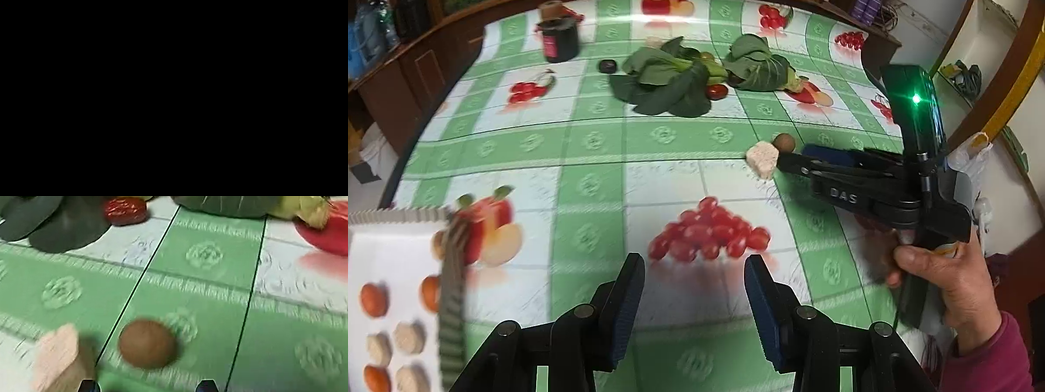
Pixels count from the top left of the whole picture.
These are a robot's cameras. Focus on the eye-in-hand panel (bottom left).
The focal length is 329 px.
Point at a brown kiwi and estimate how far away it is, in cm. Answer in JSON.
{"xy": [147, 343], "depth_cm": 13.0}
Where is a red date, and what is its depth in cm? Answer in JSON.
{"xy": [125, 211], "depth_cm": 20.0}
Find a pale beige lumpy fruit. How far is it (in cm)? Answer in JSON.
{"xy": [57, 359], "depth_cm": 12.8}
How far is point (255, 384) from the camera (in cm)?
13.1
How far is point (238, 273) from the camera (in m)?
0.170
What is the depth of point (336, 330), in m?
0.139
